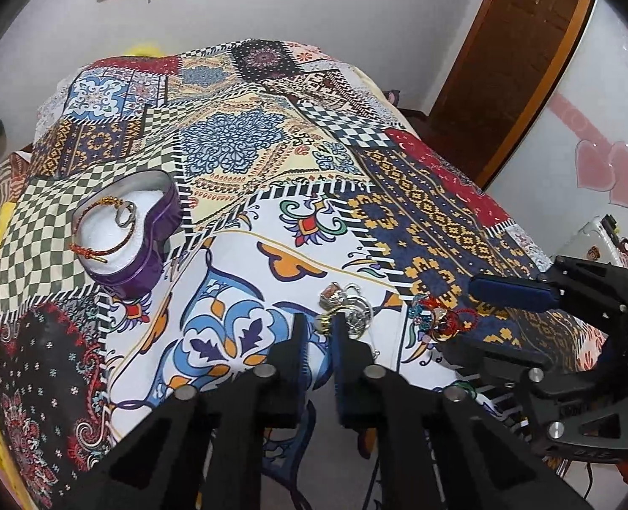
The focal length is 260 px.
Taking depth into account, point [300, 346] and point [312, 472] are 5.5cm apart.
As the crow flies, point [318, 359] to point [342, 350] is 2.8cm.
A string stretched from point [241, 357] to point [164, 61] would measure 71.0cm.
